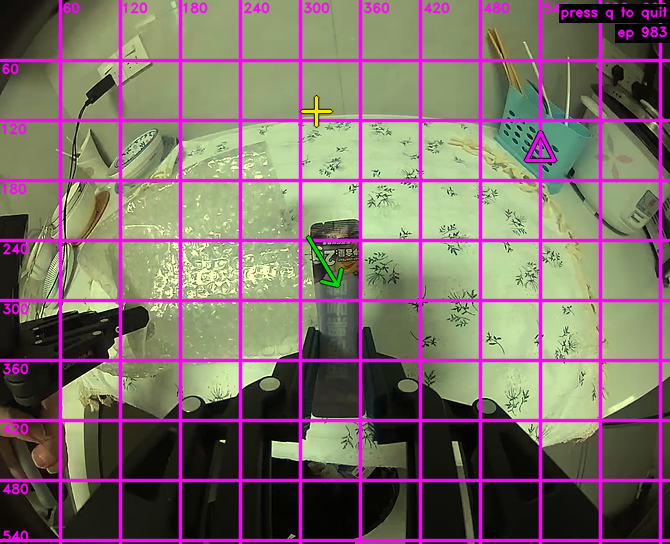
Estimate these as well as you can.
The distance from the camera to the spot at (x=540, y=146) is 28.4 cm.
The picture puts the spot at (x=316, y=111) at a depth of 44.1 cm.
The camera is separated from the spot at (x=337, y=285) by 12.3 cm.
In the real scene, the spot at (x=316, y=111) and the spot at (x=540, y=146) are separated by 41.7 cm, point to point.
